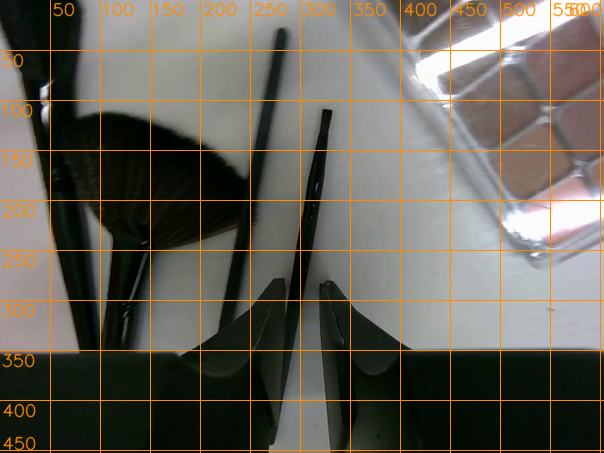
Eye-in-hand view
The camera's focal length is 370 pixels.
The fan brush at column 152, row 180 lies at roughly 132 millimeters from the camera.
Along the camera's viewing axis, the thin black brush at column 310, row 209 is 138 millimeters out.
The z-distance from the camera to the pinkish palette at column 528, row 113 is 114 millimeters.
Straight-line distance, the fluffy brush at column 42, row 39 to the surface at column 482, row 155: 149 millimeters.
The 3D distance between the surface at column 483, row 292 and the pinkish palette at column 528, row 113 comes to 66 millimeters.
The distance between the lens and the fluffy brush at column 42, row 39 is 120 millimeters.
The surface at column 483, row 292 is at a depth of 141 millimeters.
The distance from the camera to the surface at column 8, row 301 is 176 millimeters.
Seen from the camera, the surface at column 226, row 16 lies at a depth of 118 millimeters.
